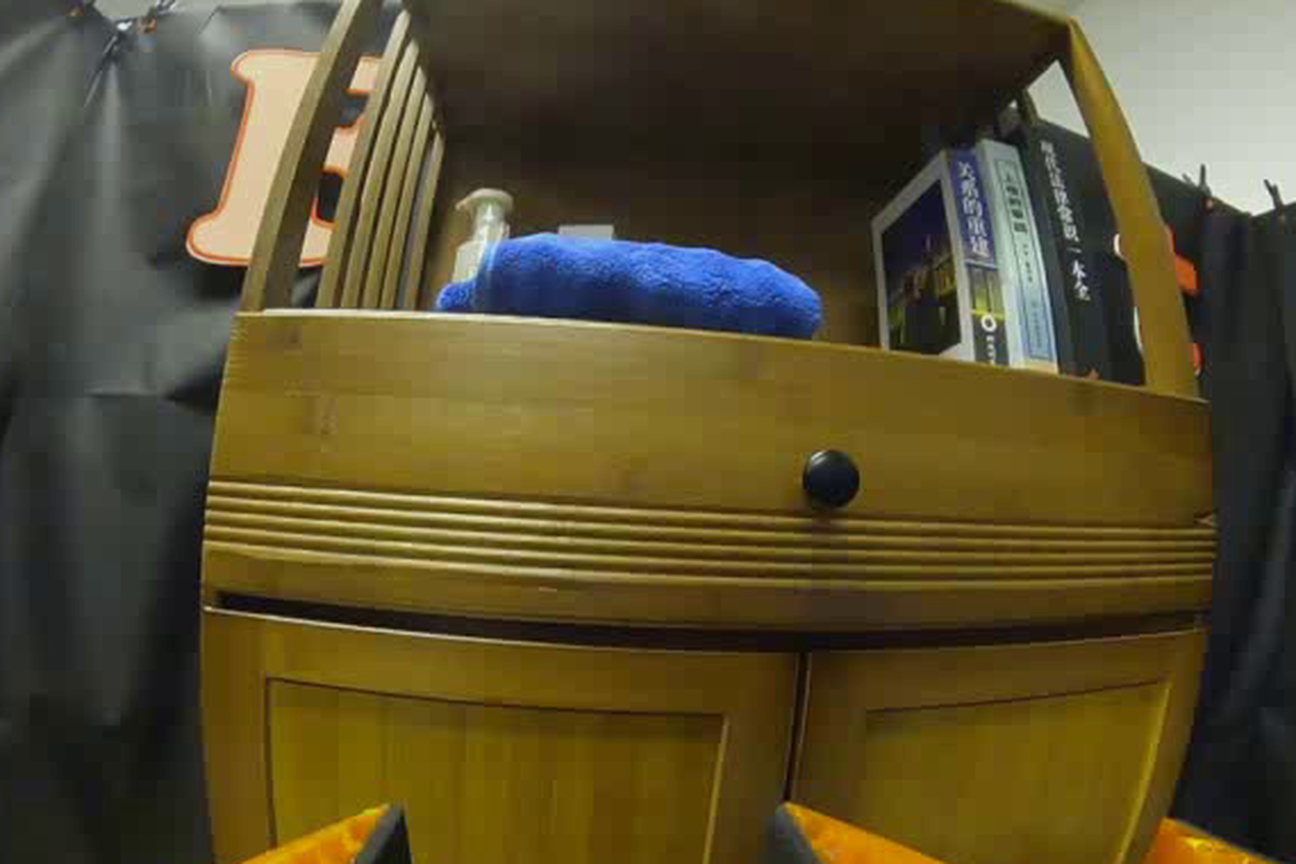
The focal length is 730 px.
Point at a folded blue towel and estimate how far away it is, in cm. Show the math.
Position in the image: (640, 283)
Edge pixels: (479, 271), (819, 298)
Size in the image = sqrt((819 - 479)**2 + (298 - 271)**2) = 341 px
Physical size ~ 16.9 cm
Distance from the camera = focal length * physical size / size in the image = 730 * 16.9 / 341 = 36.2 cm
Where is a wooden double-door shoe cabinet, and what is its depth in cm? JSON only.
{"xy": [708, 562], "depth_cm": 29.2}
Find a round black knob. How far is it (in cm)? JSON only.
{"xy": [831, 480], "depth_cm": 28.7}
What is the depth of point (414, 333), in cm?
30.1
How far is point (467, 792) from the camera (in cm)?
28.9
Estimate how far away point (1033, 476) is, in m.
0.30
